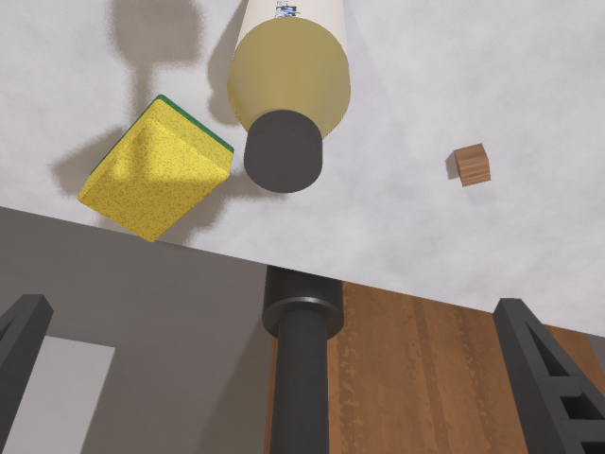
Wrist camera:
**Pick the nearer of the cube @ 473,165 and the bottle @ 289,88.**
the bottle

**Give me the depth of the sponge @ 157,170.**
approx. 35.4 cm

**Which is the more distant of point 208,113 and point 176,313?**
point 176,313

**Identify the one closer to the camera: point 193,395 or point 467,377.**
point 467,377

**What distance is point 112,249 from the camera at?**
approx. 146.5 cm

**From where this photo was taken, how far away is point 185,18?**
approx. 30.9 cm

**From the camera, how far is point 451,165?**
approx. 38.7 cm

**What's the spatial distance between point 193,395 and the bottle @ 289,88?**
approx. 218.7 cm

